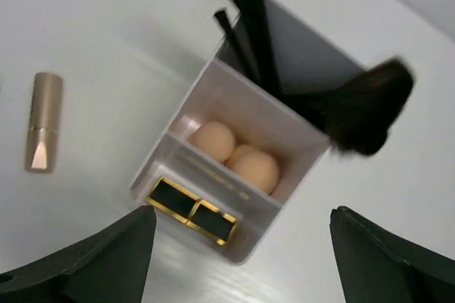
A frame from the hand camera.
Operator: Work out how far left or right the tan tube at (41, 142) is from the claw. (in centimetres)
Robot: Just about 15.6 centimetres to the left.
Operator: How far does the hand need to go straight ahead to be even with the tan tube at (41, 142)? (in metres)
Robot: The tan tube at (41, 142) is 0.107 metres ahead.
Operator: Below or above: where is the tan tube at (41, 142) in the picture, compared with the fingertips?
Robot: In the picture, the tan tube at (41, 142) is above the fingertips.
